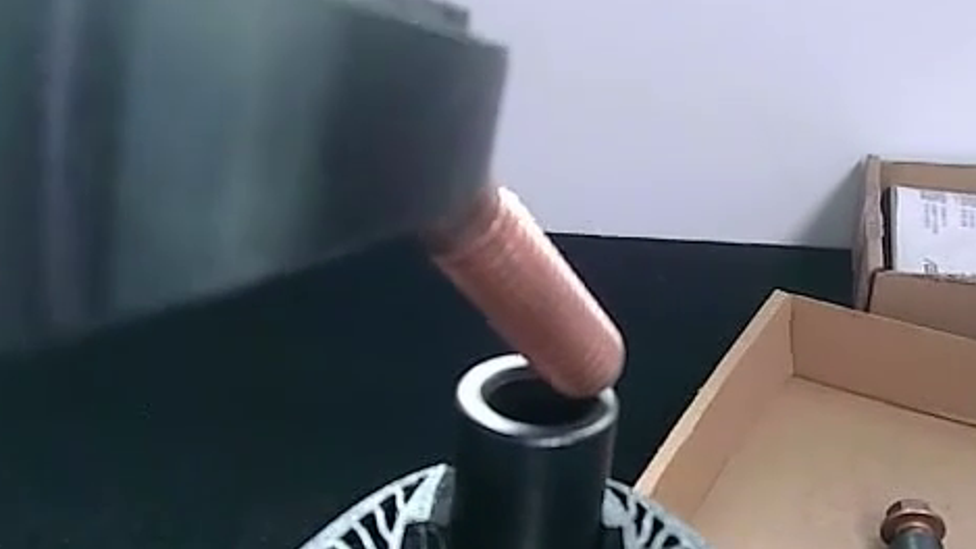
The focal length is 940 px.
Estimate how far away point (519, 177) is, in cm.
50.0
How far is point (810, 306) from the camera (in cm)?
37.9
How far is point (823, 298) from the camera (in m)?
0.459
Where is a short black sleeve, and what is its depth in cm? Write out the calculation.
Position in the image: (535, 529)
Edges: (451, 509), (602, 528)
Span in pixels = √((602 − 451)² + (528 − 509)²) = 152 px
Real span ≈ 2.0 cm
Distance = focal length × real span / span in pixels = 940 × 2.0 / 152 = 12.4 cm
